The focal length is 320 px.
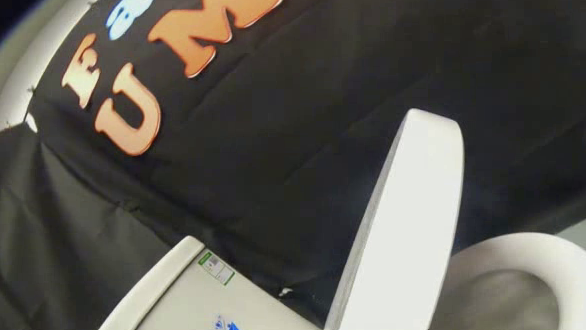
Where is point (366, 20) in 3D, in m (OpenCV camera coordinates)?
(0.168, -0.521, 0.880)

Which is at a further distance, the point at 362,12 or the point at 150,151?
the point at 150,151

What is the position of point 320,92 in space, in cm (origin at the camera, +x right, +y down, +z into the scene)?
(7.0, -26.4, 100.2)

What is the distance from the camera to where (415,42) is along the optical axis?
85.8 cm

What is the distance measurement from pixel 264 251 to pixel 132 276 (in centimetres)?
65.2

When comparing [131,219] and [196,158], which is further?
[131,219]

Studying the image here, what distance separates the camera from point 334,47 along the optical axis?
3.081 ft

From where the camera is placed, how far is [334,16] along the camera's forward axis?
905 mm

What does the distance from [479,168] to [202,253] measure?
2.828 feet

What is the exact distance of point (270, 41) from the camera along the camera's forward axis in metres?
0.991

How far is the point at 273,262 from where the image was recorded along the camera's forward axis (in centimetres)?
131.3

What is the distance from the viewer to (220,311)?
21.27 inches

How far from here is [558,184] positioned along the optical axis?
823 mm

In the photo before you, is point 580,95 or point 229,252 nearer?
point 580,95

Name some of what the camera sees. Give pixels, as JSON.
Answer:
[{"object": "toilet lid", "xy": [396, 262]}]

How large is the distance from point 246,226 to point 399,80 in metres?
0.838

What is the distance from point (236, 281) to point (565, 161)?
1.066 meters

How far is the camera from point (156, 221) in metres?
1.413
